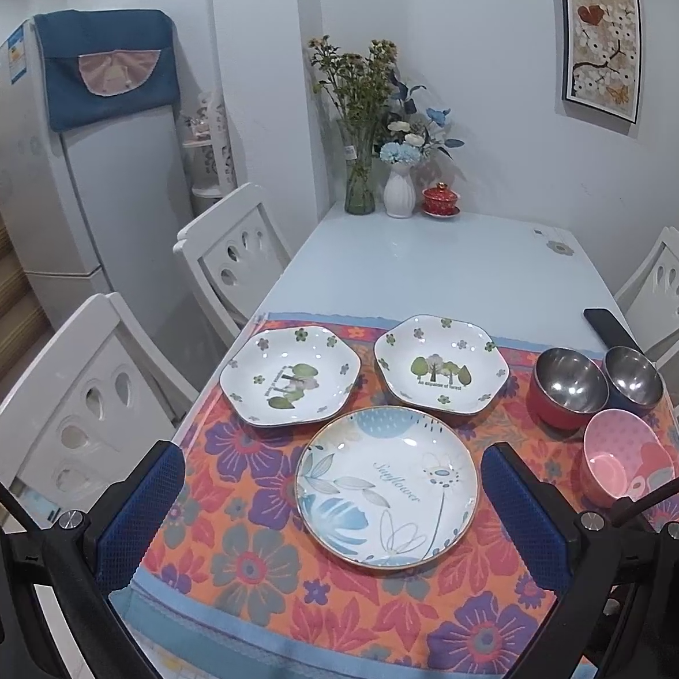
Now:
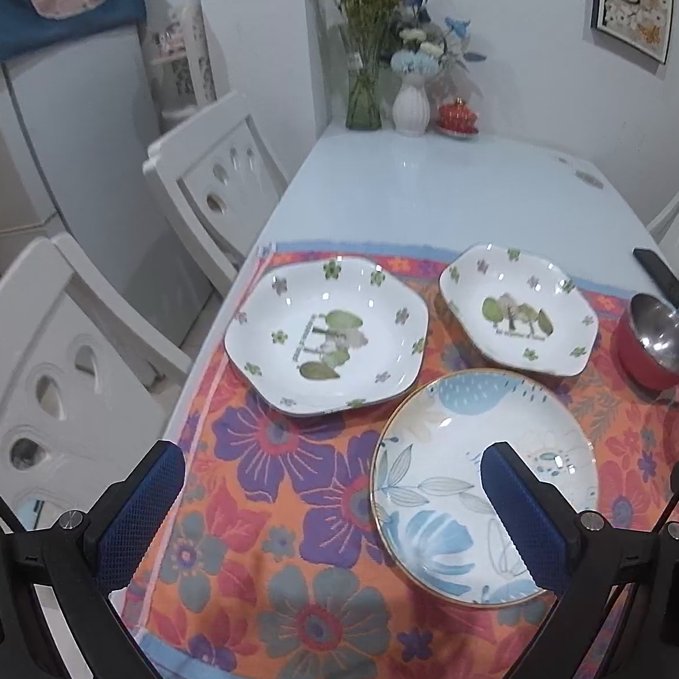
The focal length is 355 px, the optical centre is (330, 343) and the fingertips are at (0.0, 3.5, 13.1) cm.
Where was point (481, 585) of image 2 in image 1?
[368, 554]
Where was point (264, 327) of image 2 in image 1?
[249, 372]
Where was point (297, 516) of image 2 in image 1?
[251, 493]
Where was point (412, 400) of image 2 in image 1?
[335, 422]
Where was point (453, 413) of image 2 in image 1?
[367, 435]
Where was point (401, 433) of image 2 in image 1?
[326, 444]
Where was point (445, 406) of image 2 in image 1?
[361, 430]
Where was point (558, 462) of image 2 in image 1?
[450, 477]
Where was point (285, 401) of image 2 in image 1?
[253, 417]
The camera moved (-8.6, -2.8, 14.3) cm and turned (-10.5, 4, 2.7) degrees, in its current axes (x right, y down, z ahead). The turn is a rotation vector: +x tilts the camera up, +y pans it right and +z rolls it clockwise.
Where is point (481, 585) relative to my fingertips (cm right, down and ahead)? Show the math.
Same point in image 1: (368, 554)
Lens distortion: too large to triangulate
Depth by eye ≈ 19.7 cm
Right of the camera ≈ 11.1 cm
Down from the camera ≈ 17.6 cm
From the fingertips = (right, down, depth) - fingertips = (11.1, 17.6, 19.7) - (0.0, 3.5, 13.1) = (11.1, 14.1, 6.6) cm
Between the fingers? no
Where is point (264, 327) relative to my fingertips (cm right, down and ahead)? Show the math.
Same point in image 1: (249, 372)
Lens distortion: small
Without the rotation = (249, 372) rotated by (10.5, -4, -2.7) degrees = (222, 311)
Shift in x = 222 - 264 = -42 px
Pixels from centre = 222 - 330 = -108 px
Depth = (focal length · move right - pixels from centre · move ahead) / shift = (355 · (-8.6) - (-108) · 14.3) / (-42) = (-3053 - (-1544.4)) / (-42) = -1508.6 / (-42) = 35.9 cm
Right of the camera = (x - centre x) · depth / focal length = (264 - 330) · 35.9 / 355 = -6.7 cm
Down from the camera = (y - centre y) · depth / focal length = (327 - 343) · 35.9 / 355 = -1.6 cm
From the fingertips = (right, down, depth) - fingertips = (-6.7, -1.6, 35.9) - (0.0, 3.5, 13.1) = (-6.7, -5.1, 22.8) cm
Between the fingers? no
